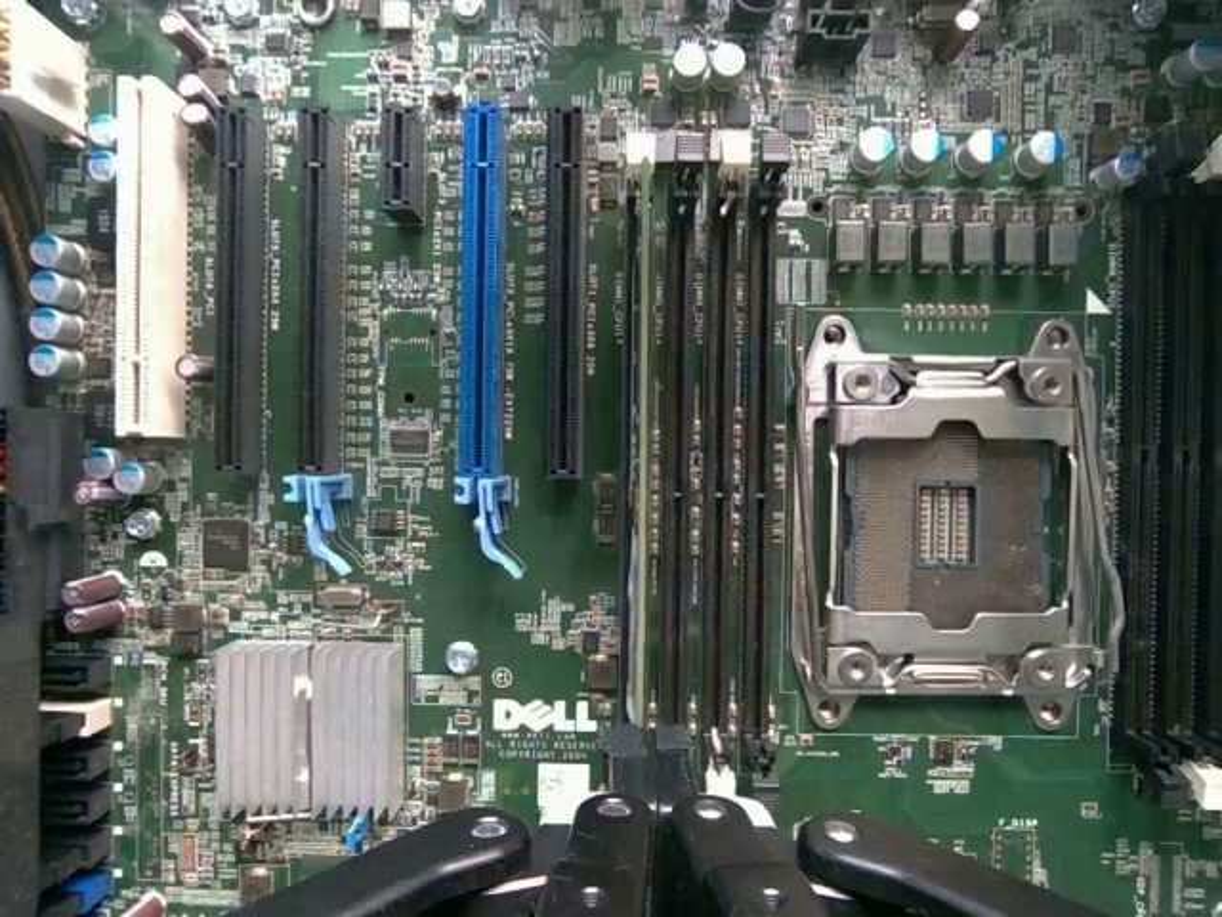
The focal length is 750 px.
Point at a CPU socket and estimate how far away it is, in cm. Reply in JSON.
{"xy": [949, 520], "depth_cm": 19.2}
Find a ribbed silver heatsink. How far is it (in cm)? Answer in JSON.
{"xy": [310, 725], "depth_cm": 18.8}
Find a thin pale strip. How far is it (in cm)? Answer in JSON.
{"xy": [640, 480], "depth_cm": 19.0}
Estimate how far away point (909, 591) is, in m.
0.190
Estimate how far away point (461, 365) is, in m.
0.189
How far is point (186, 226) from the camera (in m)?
0.193
